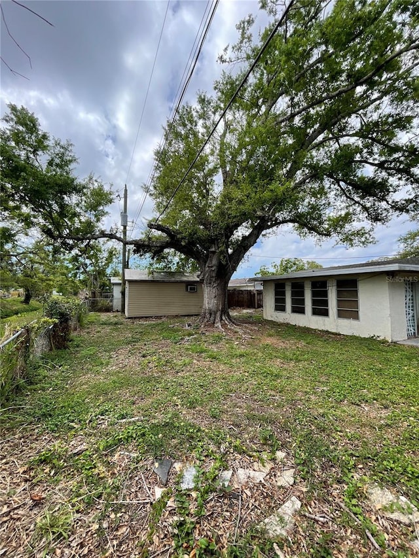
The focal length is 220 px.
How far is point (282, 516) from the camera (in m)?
1.606
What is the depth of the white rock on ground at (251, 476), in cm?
198.6
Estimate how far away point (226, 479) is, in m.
1.964
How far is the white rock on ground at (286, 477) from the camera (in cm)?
195.5
